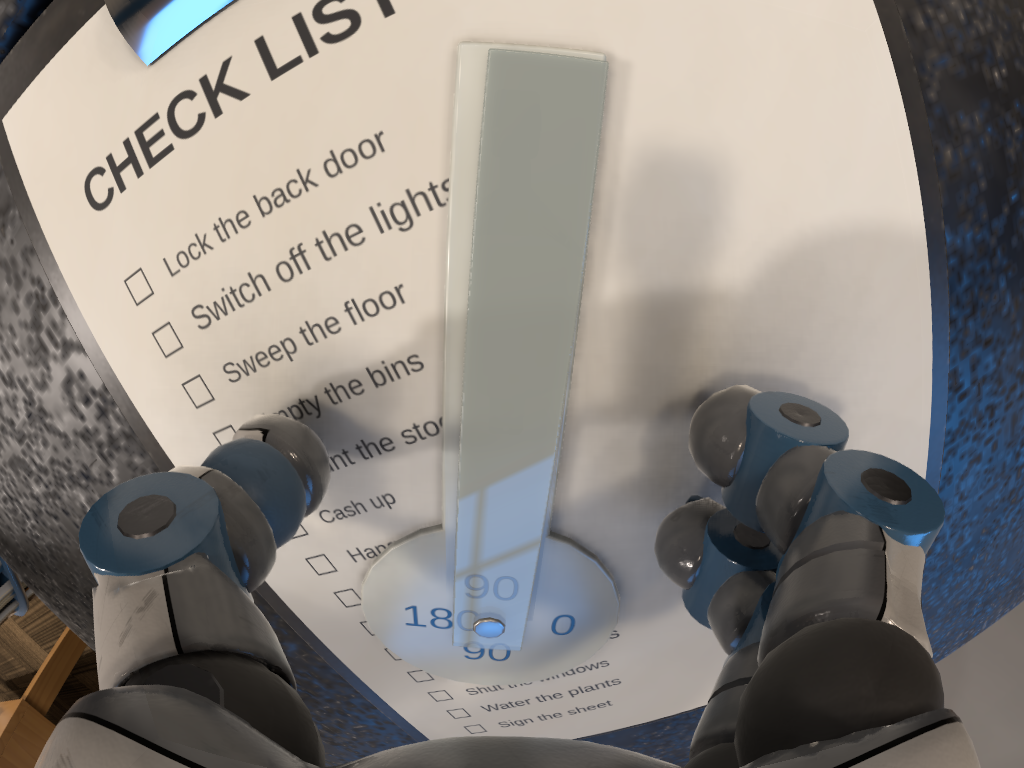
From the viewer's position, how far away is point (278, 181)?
0.313 feet

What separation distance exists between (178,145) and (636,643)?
193 mm

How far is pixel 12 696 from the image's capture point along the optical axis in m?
1.56

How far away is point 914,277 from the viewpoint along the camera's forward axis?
0.334 feet

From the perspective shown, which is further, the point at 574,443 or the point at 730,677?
the point at 574,443

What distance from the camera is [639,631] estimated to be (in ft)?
0.51

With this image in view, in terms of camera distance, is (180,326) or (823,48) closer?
(823,48)

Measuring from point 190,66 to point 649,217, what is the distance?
0.10 metres

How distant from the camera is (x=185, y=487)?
76mm

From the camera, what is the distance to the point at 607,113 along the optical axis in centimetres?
9.0

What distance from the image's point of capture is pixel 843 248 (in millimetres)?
100

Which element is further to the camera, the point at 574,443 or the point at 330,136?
the point at 574,443

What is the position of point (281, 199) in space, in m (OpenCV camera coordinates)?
(-0.048, -0.039, 0.097)

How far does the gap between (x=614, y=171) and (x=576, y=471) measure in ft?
0.23

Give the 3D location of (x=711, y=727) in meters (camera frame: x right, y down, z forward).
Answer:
(0.032, 0.055, 0.067)

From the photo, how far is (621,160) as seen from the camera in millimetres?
94

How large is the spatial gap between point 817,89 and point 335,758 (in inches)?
13.14

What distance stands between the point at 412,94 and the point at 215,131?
4.4 centimetres

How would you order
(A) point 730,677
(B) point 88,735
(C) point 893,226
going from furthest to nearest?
(C) point 893,226 > (A) point 730,677 > (B) point 88,735

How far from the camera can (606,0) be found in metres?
0.08

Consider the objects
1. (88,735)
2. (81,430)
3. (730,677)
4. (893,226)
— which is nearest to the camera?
(88,735)

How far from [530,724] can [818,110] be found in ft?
0.74

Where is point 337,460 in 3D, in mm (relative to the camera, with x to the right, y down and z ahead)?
(-44, 19, 125)
